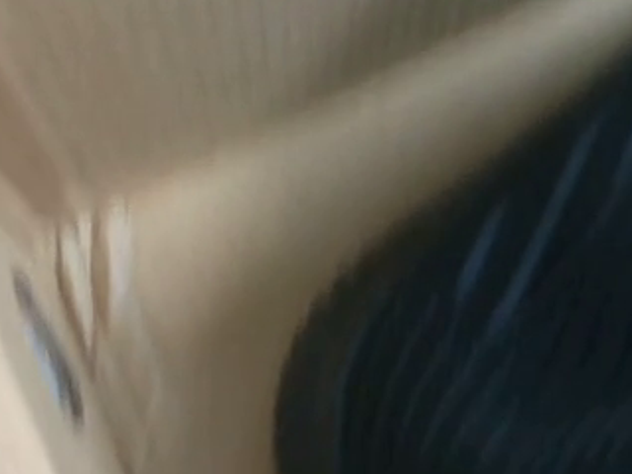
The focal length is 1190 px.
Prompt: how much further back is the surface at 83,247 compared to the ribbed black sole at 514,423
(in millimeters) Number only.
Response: 68

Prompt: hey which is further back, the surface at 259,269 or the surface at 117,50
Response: surface at 259,269

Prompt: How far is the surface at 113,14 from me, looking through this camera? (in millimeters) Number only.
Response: 181

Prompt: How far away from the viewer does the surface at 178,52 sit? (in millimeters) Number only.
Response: 201

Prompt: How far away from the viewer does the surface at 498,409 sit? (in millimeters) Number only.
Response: 187

